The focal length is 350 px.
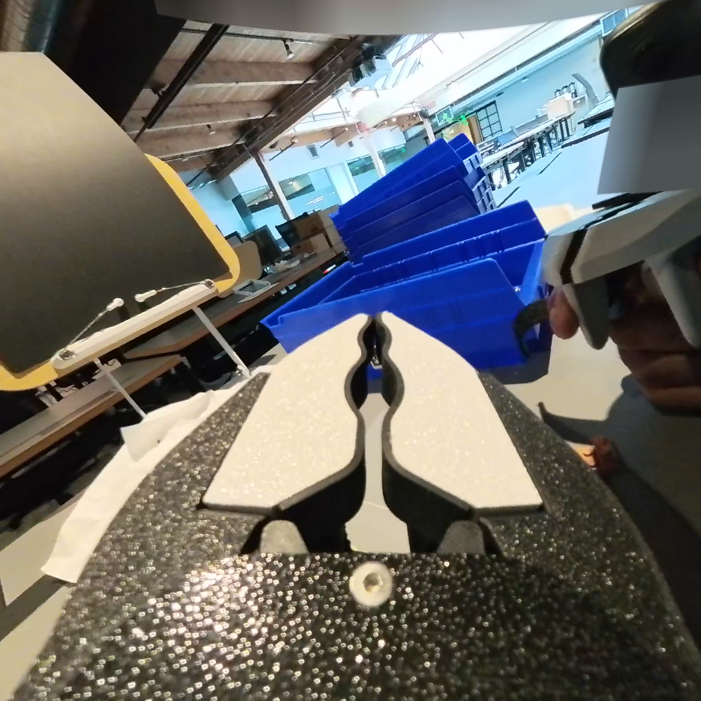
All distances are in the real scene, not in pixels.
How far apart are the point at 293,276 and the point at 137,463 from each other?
1.866 meters

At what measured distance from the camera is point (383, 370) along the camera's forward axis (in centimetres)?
10.3

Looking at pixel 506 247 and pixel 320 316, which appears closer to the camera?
pixel 320 316

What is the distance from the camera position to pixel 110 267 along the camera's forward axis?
1.618 feet

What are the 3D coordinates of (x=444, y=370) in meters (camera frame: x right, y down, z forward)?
(0.027, 0.005, 0.094)

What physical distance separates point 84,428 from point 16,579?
1.507 metres

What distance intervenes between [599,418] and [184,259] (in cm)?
55.3

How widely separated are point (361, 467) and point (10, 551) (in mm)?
552

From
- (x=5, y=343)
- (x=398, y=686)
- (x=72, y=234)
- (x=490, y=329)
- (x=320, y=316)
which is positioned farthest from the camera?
(x=72, y=234)

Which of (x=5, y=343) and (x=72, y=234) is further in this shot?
(x=72, y=234)

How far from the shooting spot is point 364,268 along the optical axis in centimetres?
55.7

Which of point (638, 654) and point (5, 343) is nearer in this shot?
point (638, 654)

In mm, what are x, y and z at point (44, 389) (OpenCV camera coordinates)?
(-2739, 340, 3426)

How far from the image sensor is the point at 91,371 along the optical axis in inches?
129.27

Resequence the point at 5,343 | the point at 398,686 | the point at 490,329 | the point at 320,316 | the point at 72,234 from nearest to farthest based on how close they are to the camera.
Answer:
the point at 398,686
the point at 490,329
the point at 320,316
the point at 5,343
the point at 72,234

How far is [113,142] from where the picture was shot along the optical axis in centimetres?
54.1

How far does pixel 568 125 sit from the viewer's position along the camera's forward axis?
14.823 ft

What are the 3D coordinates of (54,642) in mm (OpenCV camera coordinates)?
(-39, 39, 50)

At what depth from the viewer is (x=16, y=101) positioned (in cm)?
51.0

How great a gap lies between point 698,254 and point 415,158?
593 mm

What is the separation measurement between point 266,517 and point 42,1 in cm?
339.8

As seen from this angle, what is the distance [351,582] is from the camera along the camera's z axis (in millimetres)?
50

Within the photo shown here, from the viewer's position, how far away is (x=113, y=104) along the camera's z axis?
3108mm
